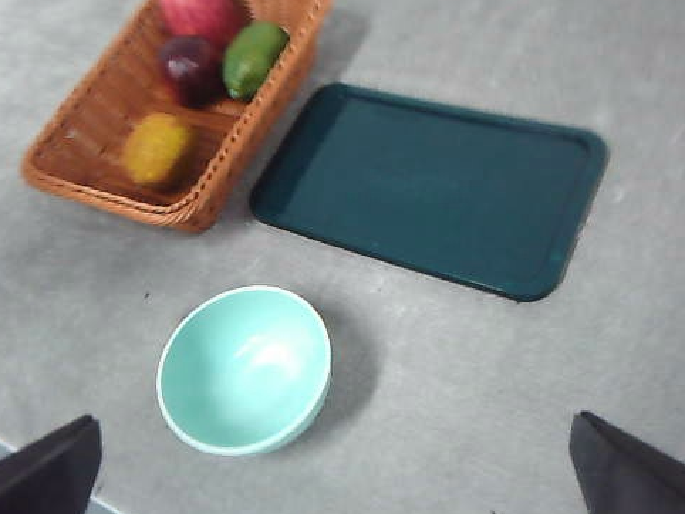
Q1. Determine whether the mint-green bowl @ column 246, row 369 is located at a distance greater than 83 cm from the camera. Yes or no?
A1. no

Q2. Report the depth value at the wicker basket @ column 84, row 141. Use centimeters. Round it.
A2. 60

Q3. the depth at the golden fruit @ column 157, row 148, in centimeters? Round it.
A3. 54

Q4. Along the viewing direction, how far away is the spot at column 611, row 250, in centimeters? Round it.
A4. 47

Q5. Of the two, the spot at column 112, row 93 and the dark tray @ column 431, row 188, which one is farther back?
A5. spot at column 112, row 93

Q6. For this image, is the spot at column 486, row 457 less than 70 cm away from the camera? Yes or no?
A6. yes

